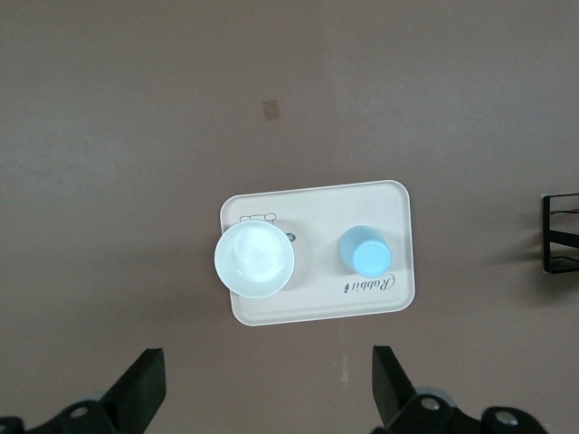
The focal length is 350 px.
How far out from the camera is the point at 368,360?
60.7 cm

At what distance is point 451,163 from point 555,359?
0.394 m

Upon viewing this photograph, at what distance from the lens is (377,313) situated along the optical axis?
1.957 ft

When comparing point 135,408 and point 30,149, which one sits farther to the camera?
point 30,149

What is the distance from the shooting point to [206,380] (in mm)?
610

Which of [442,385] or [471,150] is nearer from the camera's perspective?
[471,150]

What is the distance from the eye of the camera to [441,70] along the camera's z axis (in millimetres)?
547

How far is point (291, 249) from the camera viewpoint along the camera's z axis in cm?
53.4

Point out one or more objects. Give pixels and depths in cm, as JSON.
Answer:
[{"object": "blue cup", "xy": [366, 252], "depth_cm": 49.8}]

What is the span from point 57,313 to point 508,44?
0.859m

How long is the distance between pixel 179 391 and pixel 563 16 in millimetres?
872

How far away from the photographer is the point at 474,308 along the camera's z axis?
0.597m

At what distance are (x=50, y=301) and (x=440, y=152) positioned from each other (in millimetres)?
697

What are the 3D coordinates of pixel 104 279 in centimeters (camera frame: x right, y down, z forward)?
(-31.7, 9.9, 58.8)

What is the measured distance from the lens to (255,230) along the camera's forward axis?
55.6cm

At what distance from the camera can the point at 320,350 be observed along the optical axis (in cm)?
60.5

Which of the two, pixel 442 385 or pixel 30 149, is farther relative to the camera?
pixel 442 385

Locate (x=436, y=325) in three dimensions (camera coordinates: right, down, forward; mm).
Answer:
(248, 181, 600)
